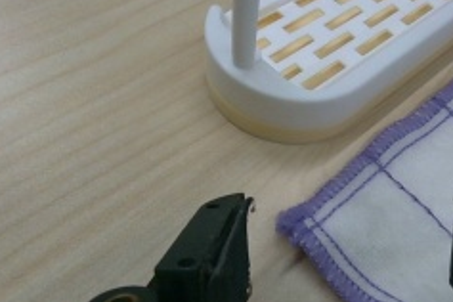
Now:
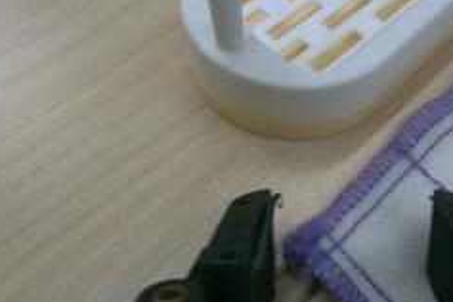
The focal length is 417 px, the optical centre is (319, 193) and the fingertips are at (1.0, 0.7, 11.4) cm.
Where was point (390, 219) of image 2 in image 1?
[360, 208]
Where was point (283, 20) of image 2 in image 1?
[283, 48]
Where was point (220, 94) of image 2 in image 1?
[230, 101]
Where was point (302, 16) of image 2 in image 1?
[298, 46]
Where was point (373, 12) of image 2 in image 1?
[355, 48]
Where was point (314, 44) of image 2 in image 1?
[306, 69]
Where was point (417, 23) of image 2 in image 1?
[388, 59]
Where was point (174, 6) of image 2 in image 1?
[193, 28]
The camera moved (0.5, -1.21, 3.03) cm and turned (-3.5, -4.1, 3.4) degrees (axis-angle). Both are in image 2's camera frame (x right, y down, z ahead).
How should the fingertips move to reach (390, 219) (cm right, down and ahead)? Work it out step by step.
Match in image 1: (360, 208)
Lens distortion: small
Corrected for the turn = (360, 208) rotated by (3.5, 4.1, -3.4) degrees = (390, 179)
Parallax in y = 179 − 219 = -40 px
Pixels from centre = 179 − 193 = -14 px
Depth = (focal length × move down − pixels from centre × move ahead) ÷ parallax = (417 × (-1.21) − (-14) × 3.03) ÷ (-40) = (-504.57 − (-42.42)) ÷ (-40) = -462.15 ÷ (-40) = 11.6 cm
Right of the camera = (x − centre x) × depth ÷ focal length = (390 − 319) × 11.6 ÷ 417 = 2.0 cm
Down from the camera = (y − centre y) × depth ÷ focal length = (219 − 193) × 11.6 ÷ 417 = 0.7 cm
Offset = (right, down, depth) − fingertips = (2.0, 0.7, 11.6) − (1.0, 0.7, 11.4) = (1.0, 0.0, 0.2) cm
Would the fingertips close on that exact spot? yes
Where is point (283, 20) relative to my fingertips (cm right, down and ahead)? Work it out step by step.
Match in image 1: (283, 48)
Lens distortion: small
Corrected for the turn = (283, 48) rotated by (3.5, 4.1, -3.4) degrees = (303, 21)
Parallax in x = 303 − 283 = 20 px
Pixels from centre = 303 − 319 = -16 px
Depth = (focal length × move right − pixels from centre × move ahead) ÷ parallax = (417 × 0.5 − (-16) × 3.03) ÷ 20 = (208.5 − (-48.48)) ÷ 20 = 256.98 ÷ 20 = 12.8 cm
Right of the camera = (x − centre x) × depth ÷ focal length = (283 − 319) × 12.8 ÷ 417 = -1.1 cm
Down from the camera = (y − centre y) × depth ÷ focal length = (20 − 193) × 12.8 ÷ 417 = -5.3 cm
Offset = (right, down, depth) − fingertips = (-1.1, -5.3, 12.8) − (1.0, 0.7, 11.4) = (-2.1, -6.0, 1.4) cm
Would the fingertips close on that exact spot? no
